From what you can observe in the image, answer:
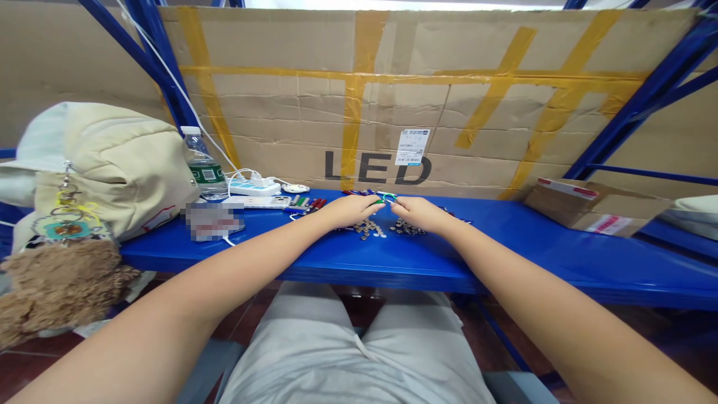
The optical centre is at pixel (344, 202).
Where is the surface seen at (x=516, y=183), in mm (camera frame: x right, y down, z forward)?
(551, -82, 566)

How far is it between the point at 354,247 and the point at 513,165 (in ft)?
1.945

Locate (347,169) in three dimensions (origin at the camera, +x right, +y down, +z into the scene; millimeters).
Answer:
(9, -139, 565)

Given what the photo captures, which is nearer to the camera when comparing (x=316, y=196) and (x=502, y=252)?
(x=502, y=252)

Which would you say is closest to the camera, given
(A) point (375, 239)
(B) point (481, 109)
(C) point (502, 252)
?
(C) point (502, 252)

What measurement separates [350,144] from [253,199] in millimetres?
335

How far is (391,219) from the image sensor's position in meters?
0.400

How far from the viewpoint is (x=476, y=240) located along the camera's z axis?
252 millimetres

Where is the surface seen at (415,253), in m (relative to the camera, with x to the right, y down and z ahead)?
(0.128, 0.122, 0.321)

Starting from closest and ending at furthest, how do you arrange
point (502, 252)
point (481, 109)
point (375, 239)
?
point (502, 252)
point (375, 239)
point (481, 109)

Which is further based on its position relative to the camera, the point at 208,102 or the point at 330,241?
the point at 208,102

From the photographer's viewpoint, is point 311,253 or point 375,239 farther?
point 375,239

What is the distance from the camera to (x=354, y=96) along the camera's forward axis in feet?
1.446

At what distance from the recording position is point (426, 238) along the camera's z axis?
35.5cm

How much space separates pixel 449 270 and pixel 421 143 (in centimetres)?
42.5

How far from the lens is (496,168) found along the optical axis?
538mm

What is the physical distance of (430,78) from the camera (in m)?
0.415

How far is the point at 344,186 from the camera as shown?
0.609 metres

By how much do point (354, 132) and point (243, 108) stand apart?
1.016ft

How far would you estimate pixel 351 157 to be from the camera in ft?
1.783

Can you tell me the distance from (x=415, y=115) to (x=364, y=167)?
0.217 meters

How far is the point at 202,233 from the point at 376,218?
0.348 metres

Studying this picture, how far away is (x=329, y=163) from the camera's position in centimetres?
55.9
